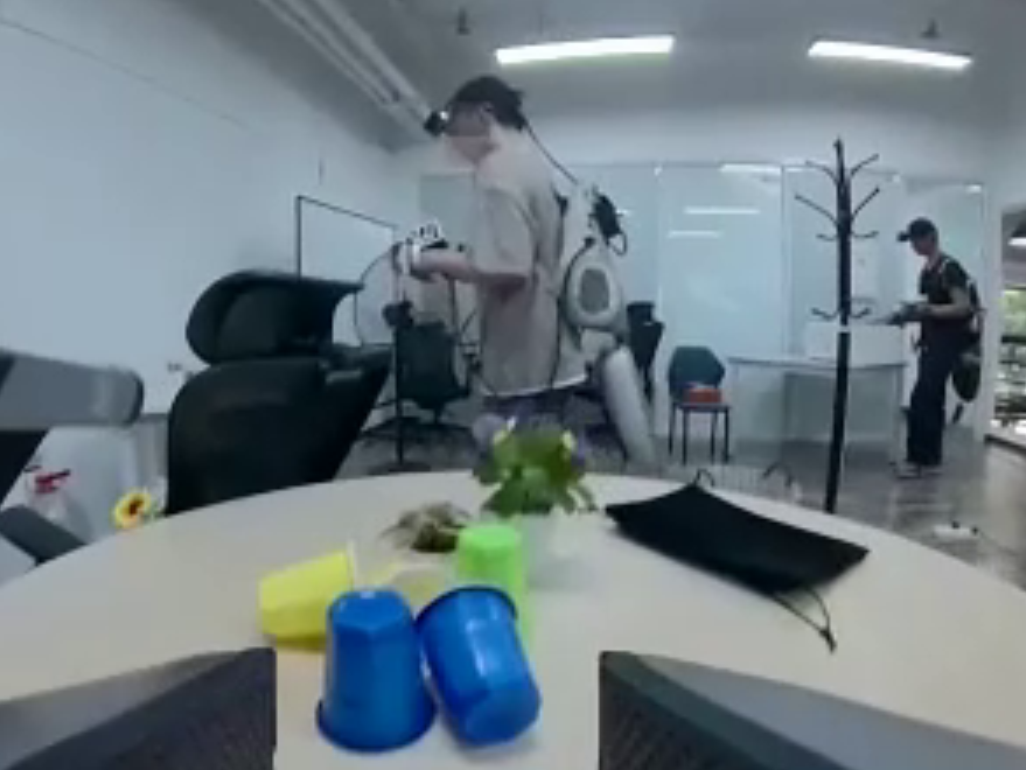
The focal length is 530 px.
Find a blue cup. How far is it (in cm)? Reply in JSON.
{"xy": [470, 642], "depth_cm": 29.2}
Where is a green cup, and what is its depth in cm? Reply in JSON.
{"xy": [488, 554], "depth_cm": 37.2}
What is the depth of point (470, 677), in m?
0.274
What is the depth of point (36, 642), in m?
0.344
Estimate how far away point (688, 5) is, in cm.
328.1
